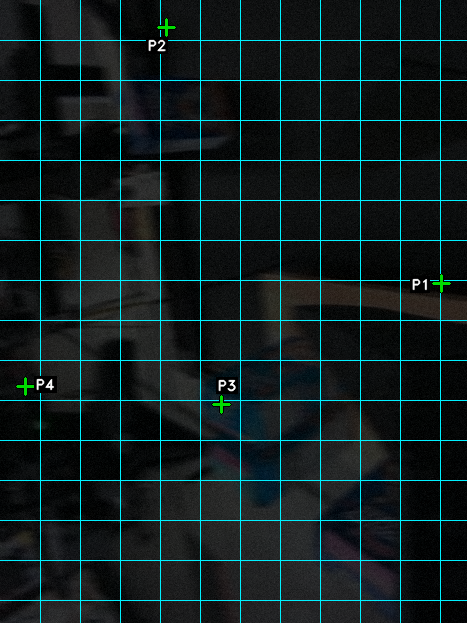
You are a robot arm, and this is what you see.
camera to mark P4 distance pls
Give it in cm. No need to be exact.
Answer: ~603 centimeters
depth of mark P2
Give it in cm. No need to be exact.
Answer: ~53 centimeters
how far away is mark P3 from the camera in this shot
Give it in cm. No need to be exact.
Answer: ~36 centimeters
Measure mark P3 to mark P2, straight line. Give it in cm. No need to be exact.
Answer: ~49 centimeters
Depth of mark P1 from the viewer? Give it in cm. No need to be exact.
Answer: ~35 centimeters
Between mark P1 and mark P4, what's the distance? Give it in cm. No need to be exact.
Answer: ~657 centimeters
